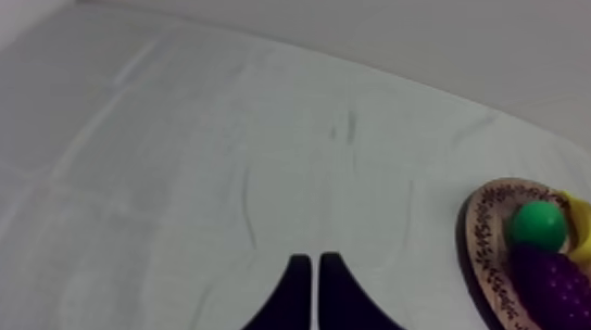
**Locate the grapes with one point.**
column 560, row 288

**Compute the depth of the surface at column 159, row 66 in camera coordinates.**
0.524 meters.

